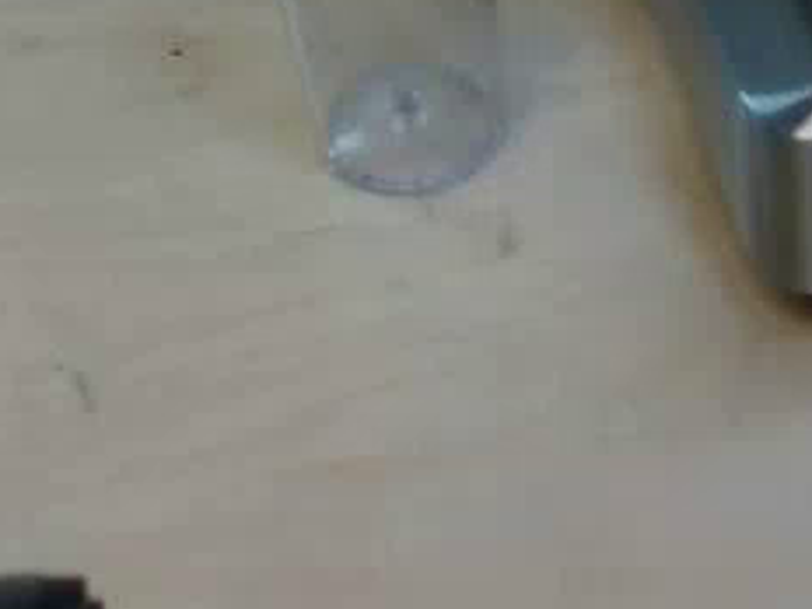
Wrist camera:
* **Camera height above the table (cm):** 32.5
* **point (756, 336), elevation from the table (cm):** 0.0
